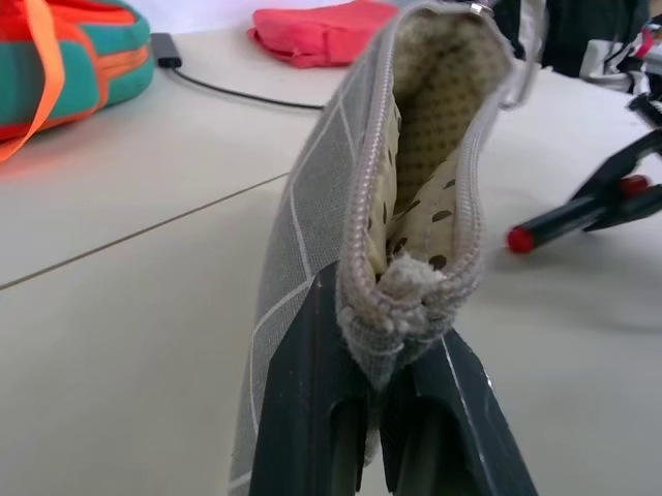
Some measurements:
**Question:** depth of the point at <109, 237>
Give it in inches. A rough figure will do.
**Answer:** Around 10 inches

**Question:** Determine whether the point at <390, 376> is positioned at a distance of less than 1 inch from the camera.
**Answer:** No

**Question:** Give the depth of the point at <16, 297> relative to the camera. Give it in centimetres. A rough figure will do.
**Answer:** Around 21 centimetres

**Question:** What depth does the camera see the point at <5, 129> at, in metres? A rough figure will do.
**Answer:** Around 0.29 metres

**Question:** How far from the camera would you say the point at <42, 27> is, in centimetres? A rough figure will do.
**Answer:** Around 28 centimetres

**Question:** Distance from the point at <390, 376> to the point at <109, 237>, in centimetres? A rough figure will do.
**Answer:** Around 24 centimetres

